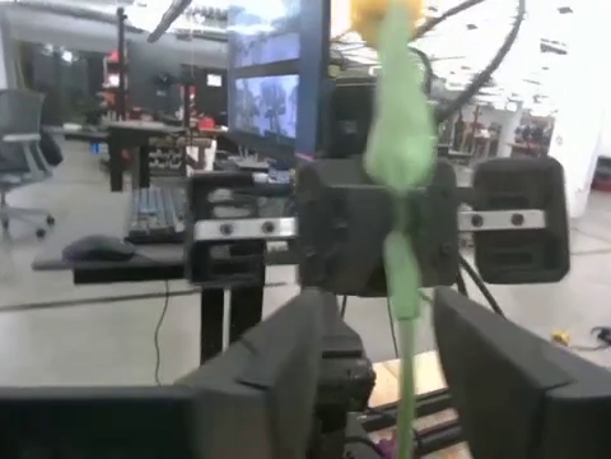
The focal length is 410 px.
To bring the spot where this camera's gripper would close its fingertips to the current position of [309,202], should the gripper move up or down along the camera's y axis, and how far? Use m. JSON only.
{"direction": "up", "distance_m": 0.031}

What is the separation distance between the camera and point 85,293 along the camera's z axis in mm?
2639

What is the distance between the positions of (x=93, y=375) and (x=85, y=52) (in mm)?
3801

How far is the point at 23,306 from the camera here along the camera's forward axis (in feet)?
8.02

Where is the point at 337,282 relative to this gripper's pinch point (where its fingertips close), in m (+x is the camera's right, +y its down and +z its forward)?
(-0.006, 0.002, 0.059)

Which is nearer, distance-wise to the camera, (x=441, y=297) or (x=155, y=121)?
(x=441, y=297)

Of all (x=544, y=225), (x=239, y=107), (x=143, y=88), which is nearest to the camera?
(x=544, y=225)

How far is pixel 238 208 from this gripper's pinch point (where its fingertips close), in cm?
11.5

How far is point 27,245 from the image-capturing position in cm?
330.0

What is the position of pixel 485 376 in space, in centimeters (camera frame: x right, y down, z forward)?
(3.3, 2.7, 7.3)

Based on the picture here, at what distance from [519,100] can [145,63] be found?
13.620 ft

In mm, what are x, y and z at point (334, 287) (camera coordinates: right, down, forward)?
(12, 24, 169)

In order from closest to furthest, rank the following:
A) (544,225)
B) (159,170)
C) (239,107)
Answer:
(544,225) → (239,107) → (159,170)

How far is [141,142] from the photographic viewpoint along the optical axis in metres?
3.17

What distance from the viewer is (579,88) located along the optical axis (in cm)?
470.5

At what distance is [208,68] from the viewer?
415.8 cm

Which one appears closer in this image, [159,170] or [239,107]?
[239,107]

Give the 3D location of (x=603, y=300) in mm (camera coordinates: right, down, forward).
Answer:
(2371, 561, 3083)

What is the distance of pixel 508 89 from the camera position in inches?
189.09

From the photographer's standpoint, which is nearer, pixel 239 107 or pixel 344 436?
pixel 344 436

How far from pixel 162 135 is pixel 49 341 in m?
1.64

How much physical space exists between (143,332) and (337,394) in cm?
213.6

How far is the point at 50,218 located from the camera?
12.046 ft

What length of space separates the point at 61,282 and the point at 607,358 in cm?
339.4

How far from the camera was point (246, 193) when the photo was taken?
0.699 feet

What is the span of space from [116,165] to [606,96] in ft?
17.63

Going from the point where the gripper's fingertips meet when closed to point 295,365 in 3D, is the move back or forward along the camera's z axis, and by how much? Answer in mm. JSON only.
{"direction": "back", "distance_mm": 35}
